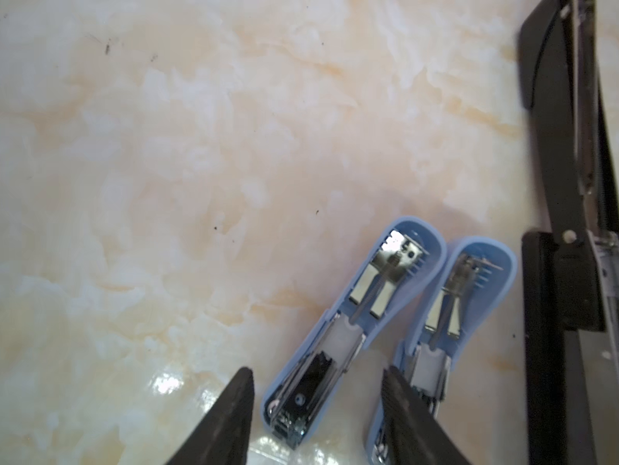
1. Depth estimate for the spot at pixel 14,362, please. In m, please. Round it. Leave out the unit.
0.13
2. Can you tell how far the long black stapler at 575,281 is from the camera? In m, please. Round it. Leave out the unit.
0.12
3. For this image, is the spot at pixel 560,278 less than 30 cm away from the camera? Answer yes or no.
yes
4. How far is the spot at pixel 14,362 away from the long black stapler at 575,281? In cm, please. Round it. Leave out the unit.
27
